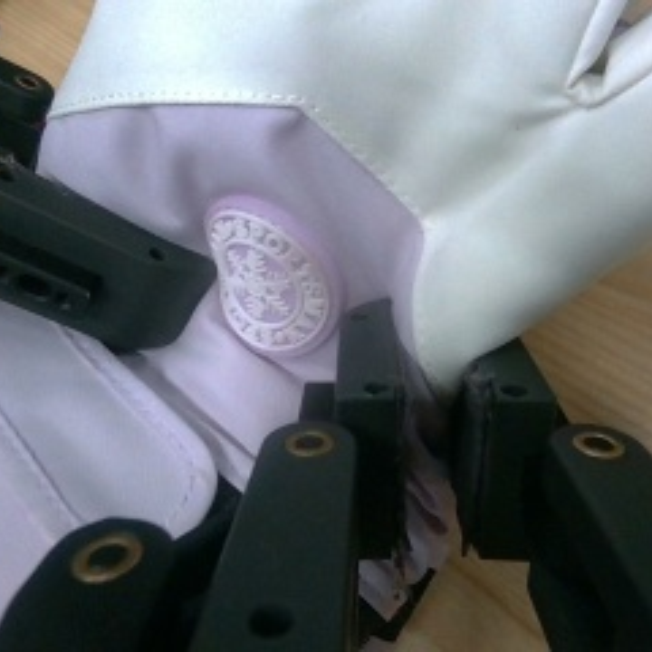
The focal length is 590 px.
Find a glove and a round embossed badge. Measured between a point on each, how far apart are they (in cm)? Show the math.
Glove: pixel (438, 313), depth ~ 8.6 cm
Round embossed badge: pixel (267, 281), depth ~ 9.3 cm
Difference in the image plane ~ 2.7 cm
Depth difference = 9.3 - 8.6 = 0.7 cm
Straight-line distance = sqrt(difference in the image plane**2 + depth difference**2) = sqrt(2.7**2 + 0.7**2) = 2.8 cm
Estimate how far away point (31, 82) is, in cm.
12.4
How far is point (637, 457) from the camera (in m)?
0.070
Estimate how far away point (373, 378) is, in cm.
8.0
